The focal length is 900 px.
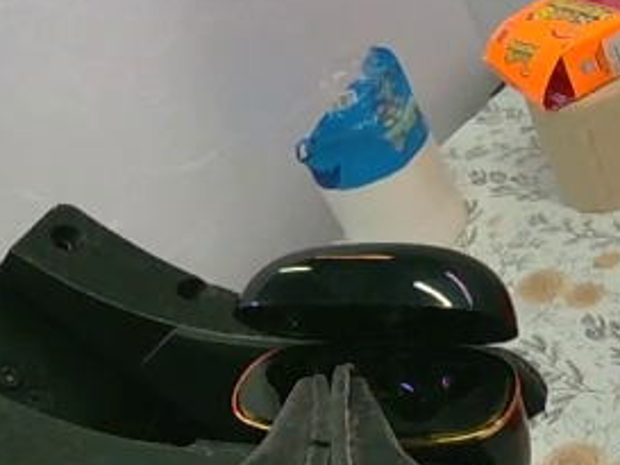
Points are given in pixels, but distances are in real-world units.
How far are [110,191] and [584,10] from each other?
1.418 feet

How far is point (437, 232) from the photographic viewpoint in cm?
79.9

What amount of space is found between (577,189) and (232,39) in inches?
13.50

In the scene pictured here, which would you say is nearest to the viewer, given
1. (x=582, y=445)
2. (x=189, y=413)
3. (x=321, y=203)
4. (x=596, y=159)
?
(x=189, y=413)

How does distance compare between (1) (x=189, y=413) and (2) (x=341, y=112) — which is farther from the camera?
(2) (x=341, y=112)

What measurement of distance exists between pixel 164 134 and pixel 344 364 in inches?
27.02

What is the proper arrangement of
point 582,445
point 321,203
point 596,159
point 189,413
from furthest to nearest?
point 321,203, point 596,159, point 582,445, point 189,413

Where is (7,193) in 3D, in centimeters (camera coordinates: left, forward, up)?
(25.2, 75.8, 3.2)

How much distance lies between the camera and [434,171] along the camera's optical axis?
0.786 metres

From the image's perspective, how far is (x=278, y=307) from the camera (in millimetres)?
162

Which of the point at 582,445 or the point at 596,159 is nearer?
the point at 582,445

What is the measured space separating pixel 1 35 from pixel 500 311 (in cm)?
66.1

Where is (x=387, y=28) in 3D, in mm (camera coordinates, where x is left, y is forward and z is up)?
(-81, 942, 212)

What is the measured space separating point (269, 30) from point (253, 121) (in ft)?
0.285

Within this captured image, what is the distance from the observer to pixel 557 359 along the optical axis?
647 millimetres

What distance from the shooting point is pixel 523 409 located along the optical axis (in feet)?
0.502

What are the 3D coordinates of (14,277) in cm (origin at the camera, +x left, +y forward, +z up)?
(6.7, 20.4, -1.0)

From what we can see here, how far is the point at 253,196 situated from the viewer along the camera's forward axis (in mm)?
894

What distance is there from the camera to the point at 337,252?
0.530 feet

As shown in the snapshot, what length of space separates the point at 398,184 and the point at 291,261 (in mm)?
606

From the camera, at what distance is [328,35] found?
2.958ft

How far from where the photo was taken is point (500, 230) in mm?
793
